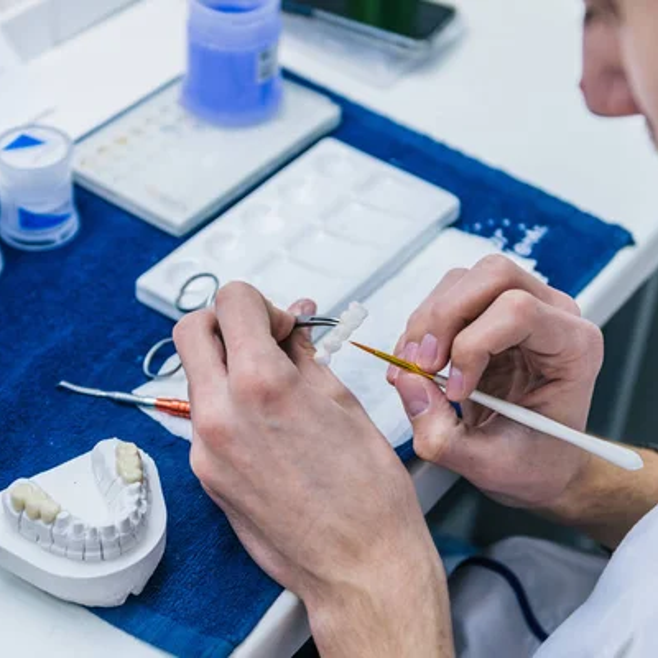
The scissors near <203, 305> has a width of 4.8 cm.
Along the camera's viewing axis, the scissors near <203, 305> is 87.6 cm out.
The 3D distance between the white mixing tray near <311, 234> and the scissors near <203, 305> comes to 7.9 cm.
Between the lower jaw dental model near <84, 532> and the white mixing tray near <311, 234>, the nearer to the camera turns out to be the lower jaw dental model.
